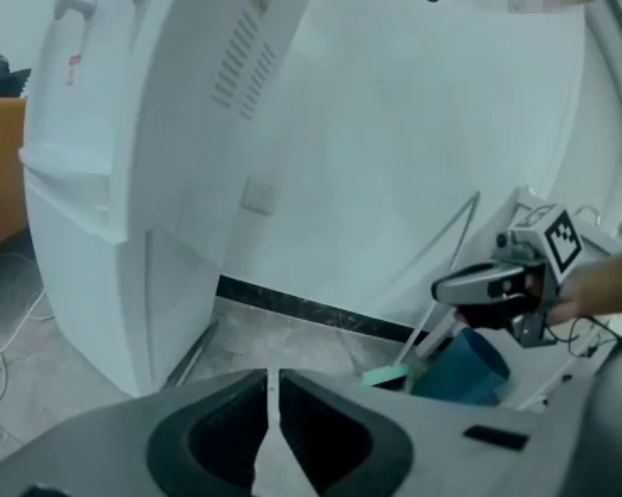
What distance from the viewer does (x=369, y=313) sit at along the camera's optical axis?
807mm

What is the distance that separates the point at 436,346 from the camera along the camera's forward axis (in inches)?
33.07

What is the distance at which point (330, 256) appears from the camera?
0.671 meters

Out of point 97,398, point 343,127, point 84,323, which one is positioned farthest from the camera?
point 343,127

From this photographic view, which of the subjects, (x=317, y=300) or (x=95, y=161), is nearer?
(x=95, y=161)

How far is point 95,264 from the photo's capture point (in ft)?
0.506

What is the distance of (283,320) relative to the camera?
73.5 cm

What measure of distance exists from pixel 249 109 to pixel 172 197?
202 mm

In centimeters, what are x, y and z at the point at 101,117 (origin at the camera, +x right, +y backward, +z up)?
(-16.8, -10.8, 11.7)

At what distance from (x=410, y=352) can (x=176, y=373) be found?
91.1 centimetres

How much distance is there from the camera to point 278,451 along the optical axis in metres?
0.345

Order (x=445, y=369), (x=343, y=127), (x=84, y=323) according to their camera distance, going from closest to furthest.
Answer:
1. (x=84, y=323)
2. (x=343, y=127)
3. (x=445, y=369)

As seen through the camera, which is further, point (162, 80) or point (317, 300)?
point (317, 300)

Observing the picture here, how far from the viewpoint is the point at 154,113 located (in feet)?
0.446

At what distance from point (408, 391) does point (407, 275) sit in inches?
16.80

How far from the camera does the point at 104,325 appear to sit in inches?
7.48

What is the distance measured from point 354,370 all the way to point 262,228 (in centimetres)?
57.5

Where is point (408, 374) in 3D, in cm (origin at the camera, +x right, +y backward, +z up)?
(40.1, -73.3, -48.4)

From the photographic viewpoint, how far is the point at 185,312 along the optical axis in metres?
0.352

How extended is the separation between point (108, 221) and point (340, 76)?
582 mm

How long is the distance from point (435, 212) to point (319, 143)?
0.429 meters

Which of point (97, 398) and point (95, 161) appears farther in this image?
point (97, 398)

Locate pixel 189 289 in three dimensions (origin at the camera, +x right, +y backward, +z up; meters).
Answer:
(-0.221, -0.338, -0.075)
